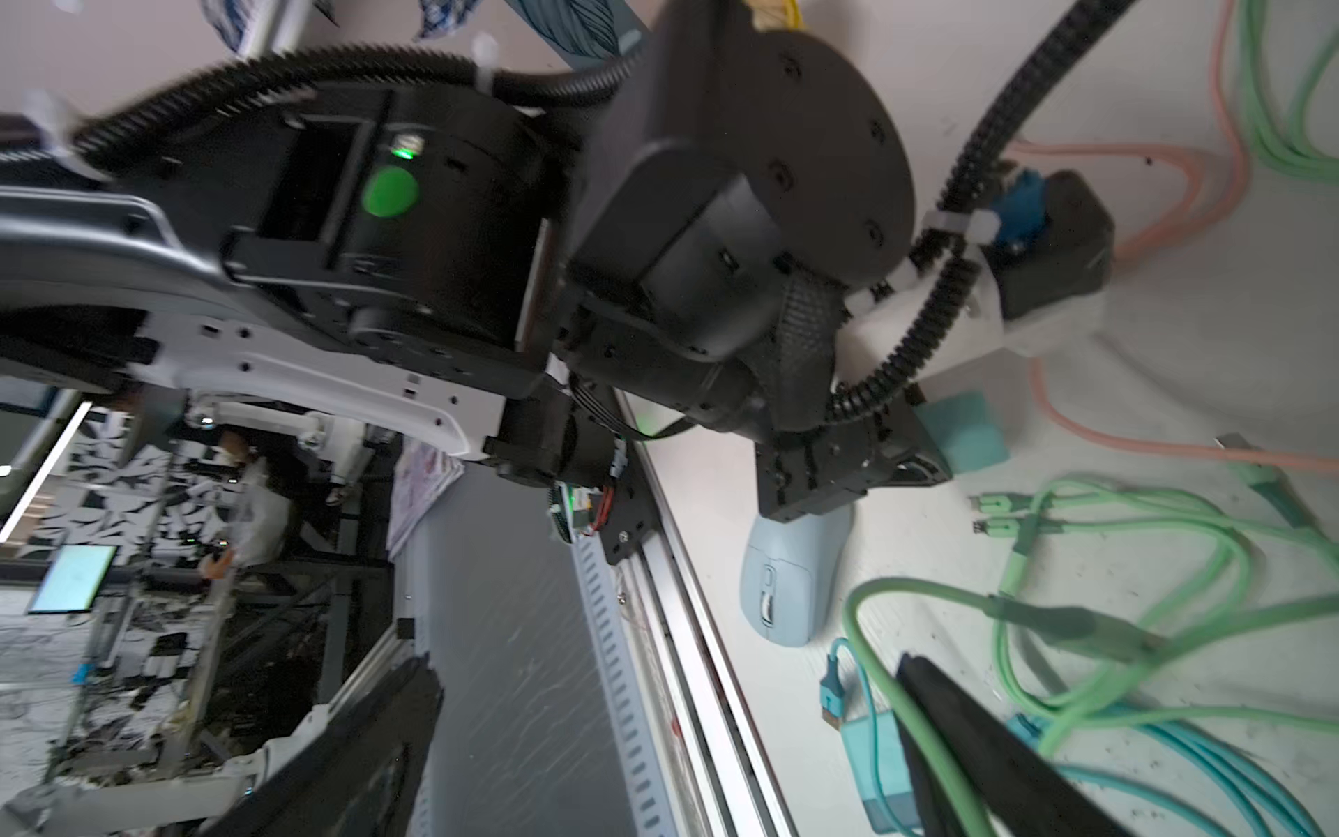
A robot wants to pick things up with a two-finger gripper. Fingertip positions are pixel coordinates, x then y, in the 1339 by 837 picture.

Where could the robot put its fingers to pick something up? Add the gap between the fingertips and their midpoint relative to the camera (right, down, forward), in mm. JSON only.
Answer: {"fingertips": [[853, 707], [947, 628]], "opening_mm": 41, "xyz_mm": [77, 79, 155]}

